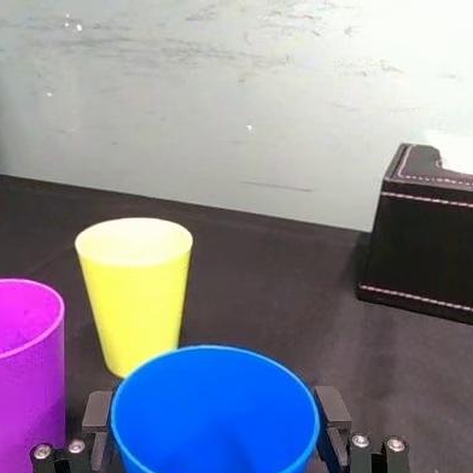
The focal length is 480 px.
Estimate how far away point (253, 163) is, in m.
0.77
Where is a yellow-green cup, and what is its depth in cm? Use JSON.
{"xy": [136, 314], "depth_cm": 25.1}
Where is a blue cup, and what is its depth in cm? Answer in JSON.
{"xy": [215, 422], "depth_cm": 19.0}
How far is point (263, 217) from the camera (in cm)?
51.5
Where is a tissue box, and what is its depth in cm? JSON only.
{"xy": [466, 247], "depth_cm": 31.3}
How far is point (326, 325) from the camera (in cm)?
33.7
